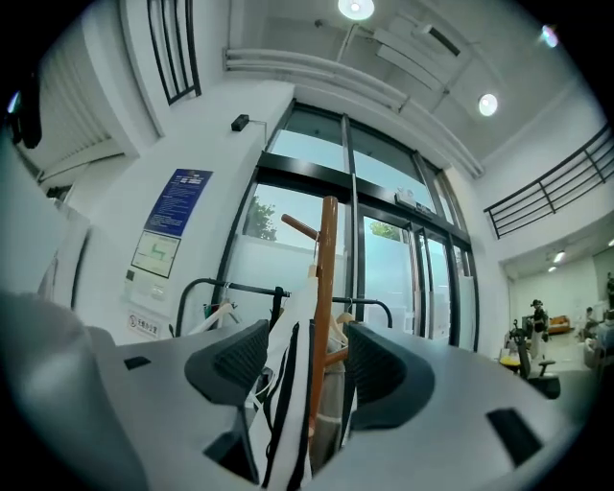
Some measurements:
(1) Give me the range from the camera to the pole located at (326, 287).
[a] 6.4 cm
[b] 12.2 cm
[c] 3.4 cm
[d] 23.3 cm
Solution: d
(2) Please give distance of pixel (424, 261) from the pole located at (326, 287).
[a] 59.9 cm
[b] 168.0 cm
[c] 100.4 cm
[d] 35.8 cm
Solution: b
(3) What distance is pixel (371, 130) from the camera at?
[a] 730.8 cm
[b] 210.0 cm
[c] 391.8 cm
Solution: b
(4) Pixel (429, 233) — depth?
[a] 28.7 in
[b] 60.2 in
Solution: b
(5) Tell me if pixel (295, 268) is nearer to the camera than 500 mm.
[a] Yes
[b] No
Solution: b
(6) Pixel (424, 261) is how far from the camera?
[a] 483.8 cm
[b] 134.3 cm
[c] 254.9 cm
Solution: b
